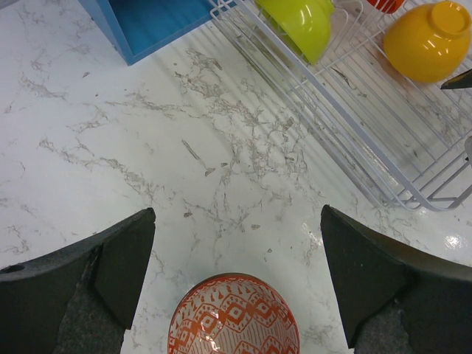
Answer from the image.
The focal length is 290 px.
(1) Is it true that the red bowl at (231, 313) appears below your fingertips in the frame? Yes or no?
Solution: Yes.
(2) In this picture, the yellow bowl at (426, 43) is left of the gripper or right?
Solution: Right!
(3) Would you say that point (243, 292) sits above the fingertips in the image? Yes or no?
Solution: No.
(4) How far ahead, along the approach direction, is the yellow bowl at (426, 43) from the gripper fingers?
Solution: The yellow bowl at (426, 43) is 0.286 meters ahead.
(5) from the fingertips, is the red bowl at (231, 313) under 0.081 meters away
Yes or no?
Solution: No
